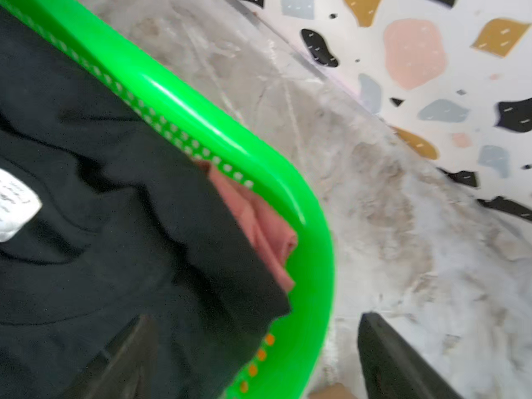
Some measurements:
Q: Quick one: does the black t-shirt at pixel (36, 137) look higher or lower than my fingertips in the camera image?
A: Higher
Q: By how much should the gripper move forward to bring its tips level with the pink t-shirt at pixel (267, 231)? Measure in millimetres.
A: 47 millimetres
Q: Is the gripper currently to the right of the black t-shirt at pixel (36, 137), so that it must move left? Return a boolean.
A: True
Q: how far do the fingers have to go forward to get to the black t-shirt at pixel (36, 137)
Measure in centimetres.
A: 6.6 centimetres
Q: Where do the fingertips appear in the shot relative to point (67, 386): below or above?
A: Above
